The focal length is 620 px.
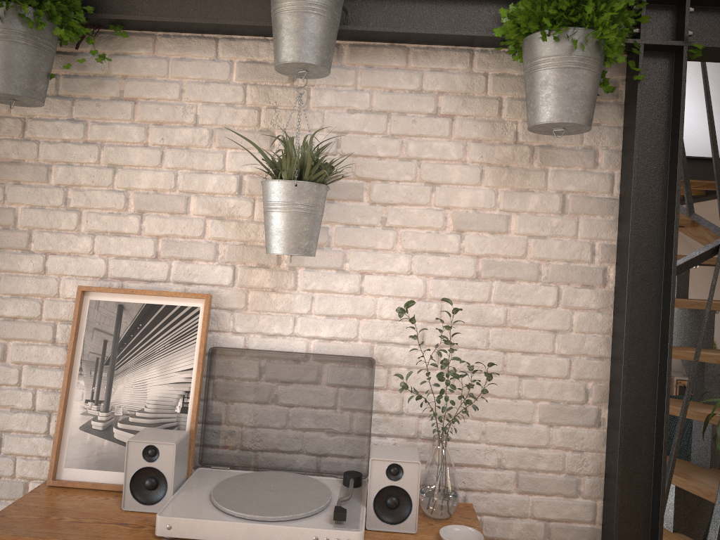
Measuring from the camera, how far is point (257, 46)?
1.96 meters

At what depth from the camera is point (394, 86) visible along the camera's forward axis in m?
1.94

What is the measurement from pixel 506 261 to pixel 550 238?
150mm

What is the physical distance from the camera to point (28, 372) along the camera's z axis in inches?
77.1

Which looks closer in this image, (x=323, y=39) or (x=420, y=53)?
(x=323, y=39)

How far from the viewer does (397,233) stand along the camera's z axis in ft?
6.32

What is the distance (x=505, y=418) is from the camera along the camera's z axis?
74.7 inches

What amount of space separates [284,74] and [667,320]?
1324 millimetres

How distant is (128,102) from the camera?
197cm

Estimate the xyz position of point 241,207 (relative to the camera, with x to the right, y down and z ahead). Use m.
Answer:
(-0.37, -0.11, 1.95)

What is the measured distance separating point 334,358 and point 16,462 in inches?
41.5

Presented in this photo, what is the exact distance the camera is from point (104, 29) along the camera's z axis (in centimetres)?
198

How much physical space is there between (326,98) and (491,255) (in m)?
0.71

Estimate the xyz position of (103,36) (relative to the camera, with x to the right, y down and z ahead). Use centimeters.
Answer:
(-81, -66, 198)

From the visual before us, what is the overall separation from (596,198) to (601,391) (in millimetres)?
587

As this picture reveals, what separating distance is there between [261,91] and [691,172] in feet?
11.4

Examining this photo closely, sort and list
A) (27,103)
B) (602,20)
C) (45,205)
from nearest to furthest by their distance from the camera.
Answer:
(602,20) → (27,103) → (45,205)

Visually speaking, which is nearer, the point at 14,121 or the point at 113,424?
the point at 113,424

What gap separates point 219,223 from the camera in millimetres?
1947

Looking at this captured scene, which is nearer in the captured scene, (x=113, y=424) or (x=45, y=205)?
(x=113, y=424)

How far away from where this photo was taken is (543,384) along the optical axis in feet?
6.22

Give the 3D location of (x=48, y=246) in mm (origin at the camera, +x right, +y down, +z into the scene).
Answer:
(-984, 9, 1966)

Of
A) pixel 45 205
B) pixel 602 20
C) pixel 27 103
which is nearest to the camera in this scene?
pixel 602 20
